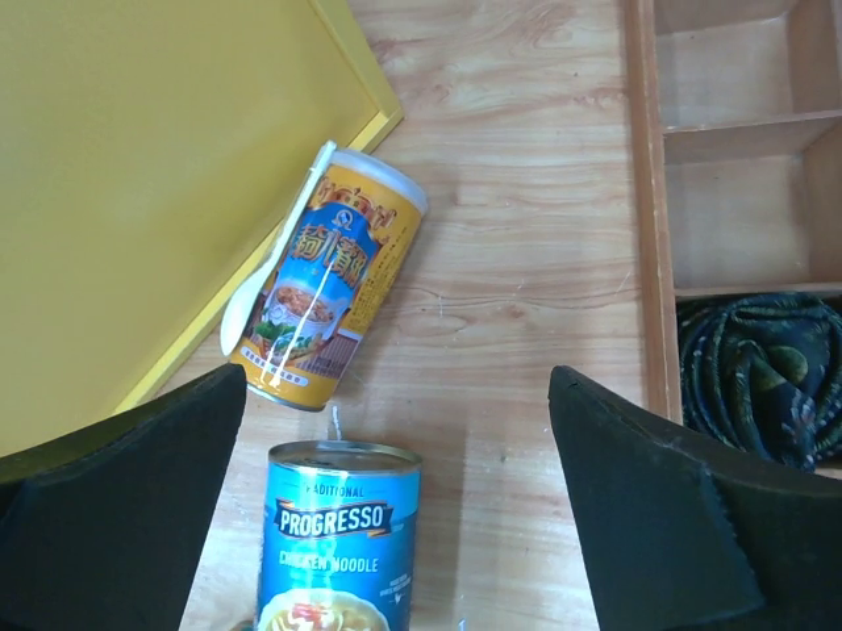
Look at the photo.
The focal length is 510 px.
Q1. Sideways distance, fingertips to the blue can at 344,539?
(1) left 3 centimeters
(2) right 3 centimeters
A1. 1

Q2. State the distance between the gripper fingertips and the brown compartmented tray at 649,197.
(1) 19 centimeters
(2) 42 centimeters
(3) 28 centimeters
(4) 62 centimeters
A2. 1

